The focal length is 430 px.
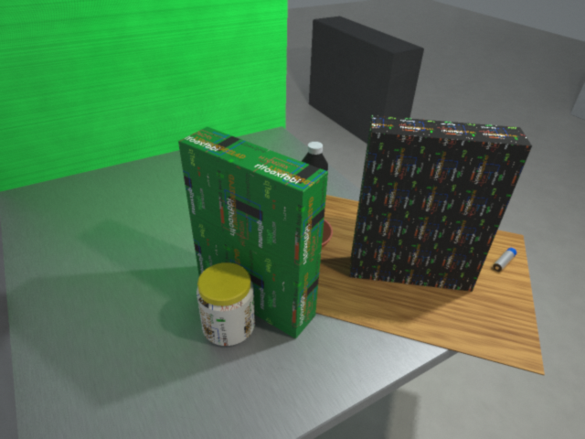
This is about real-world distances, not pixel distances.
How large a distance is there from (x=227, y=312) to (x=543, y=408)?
112.6 cm

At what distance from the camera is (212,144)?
1.930 feet

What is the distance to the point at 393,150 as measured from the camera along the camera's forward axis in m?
0.617

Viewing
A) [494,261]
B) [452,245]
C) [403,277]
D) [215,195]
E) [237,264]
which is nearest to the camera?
[215,195]

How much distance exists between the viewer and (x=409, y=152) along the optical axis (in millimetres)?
615

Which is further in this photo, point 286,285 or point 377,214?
point 377,214

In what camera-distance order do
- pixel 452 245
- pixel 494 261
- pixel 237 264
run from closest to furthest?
pixel 237 264 → pixel 452 245 → pixel 494 261

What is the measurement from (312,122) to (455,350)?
2.229 meters

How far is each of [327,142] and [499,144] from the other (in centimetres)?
196.6

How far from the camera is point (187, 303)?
0.728m

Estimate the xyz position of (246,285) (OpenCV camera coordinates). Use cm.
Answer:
(-6.7, 9.6, 61.9)

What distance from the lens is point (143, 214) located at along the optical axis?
0.919m

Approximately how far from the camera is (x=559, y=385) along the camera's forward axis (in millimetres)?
1311

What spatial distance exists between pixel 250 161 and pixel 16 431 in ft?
1.502

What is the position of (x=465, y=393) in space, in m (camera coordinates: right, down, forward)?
(0.518, 0.520, 1.282)

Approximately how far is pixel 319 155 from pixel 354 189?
0.178 m

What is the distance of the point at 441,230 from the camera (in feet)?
2.262

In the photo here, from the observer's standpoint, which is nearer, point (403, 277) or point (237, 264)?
point (237, 264)

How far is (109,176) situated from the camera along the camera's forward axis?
103.2 centimetres

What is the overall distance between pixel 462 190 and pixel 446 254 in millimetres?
128

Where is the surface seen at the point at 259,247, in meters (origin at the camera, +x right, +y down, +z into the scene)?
(-0.047, 0.040, 0.610)

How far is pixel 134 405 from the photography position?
1.916 ft
